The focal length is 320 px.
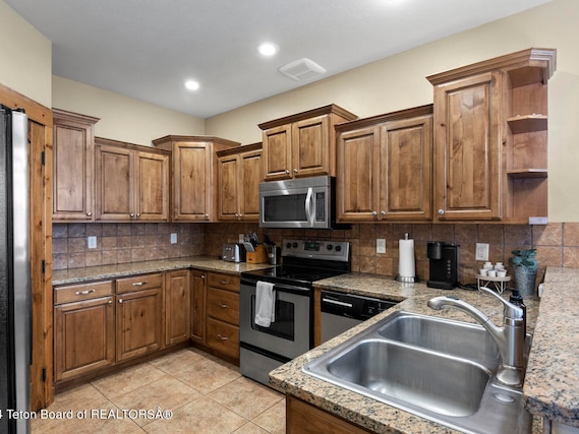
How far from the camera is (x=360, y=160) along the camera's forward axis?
2.56 m

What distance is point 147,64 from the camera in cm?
286

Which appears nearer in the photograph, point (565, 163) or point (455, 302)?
point (455, 302)

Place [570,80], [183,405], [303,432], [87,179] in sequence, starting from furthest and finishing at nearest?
[87,179] > [183,405] > [570,80] > [303,432]

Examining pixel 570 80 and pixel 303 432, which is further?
pixel 570 80

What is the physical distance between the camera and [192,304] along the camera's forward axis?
341cm

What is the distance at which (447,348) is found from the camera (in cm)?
148

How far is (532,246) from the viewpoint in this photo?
6.88ft

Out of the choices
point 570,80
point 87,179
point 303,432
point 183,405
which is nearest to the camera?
point 303,432

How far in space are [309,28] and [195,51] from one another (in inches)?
38.0

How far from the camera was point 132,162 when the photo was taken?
3339mm

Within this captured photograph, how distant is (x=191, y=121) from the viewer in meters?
4.29

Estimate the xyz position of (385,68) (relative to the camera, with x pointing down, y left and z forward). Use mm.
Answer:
(-1268, -816, 2759)

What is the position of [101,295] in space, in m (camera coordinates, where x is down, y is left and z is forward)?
(0.67, 1.61, 2.76)

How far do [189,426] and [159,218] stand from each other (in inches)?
83.0

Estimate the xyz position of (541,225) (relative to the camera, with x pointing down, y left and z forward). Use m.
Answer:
(0.05, -1.60, 2.06)

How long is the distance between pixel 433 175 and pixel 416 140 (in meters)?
0.29

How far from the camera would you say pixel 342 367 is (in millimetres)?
1133

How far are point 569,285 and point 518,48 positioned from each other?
1.60 metres

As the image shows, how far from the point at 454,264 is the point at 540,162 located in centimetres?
84

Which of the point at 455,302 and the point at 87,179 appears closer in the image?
the point at 455,302

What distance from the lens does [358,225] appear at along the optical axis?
9.53ft

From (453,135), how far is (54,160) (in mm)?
3075
